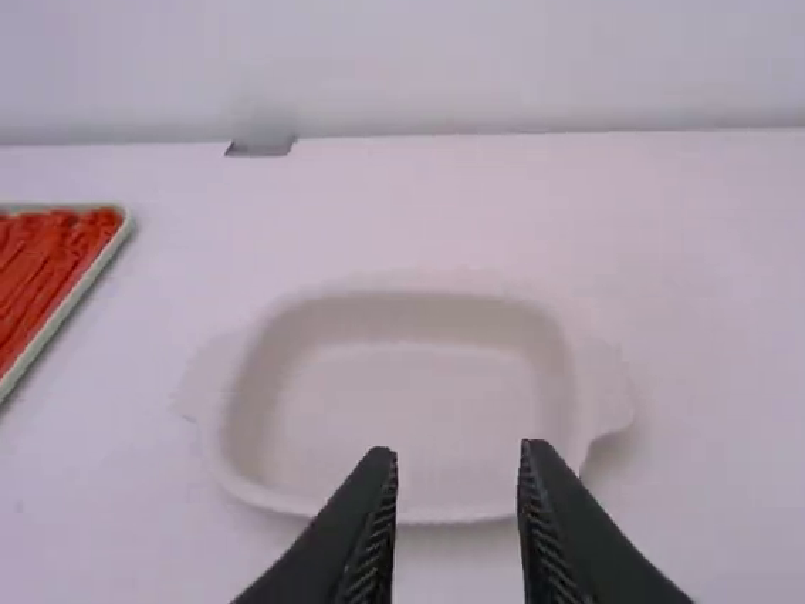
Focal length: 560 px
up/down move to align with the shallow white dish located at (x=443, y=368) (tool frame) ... Down 132 mm.
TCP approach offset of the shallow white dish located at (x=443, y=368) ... 213 mm.
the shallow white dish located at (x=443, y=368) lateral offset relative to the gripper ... Left 9 mm.
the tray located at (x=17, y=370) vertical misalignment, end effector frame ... Down 139 mm.
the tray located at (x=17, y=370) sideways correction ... Left 282 mm.
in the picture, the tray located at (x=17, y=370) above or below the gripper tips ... Above.
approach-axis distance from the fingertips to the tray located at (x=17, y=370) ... 217 mm.
